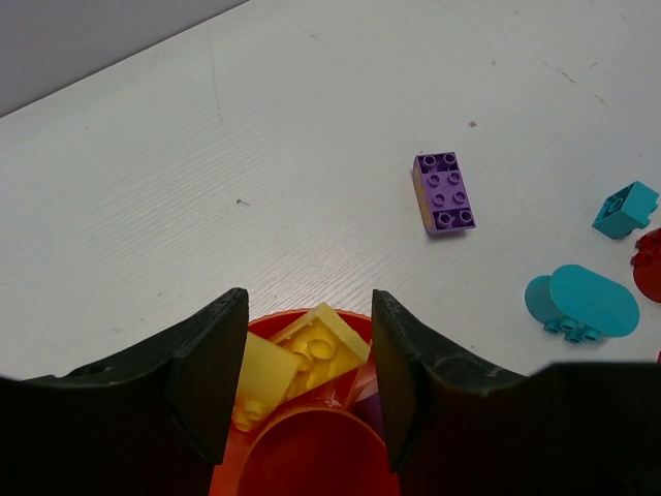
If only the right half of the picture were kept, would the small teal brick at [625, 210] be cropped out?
no
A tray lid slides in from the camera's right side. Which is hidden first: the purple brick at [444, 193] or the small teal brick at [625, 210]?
the small teal brick
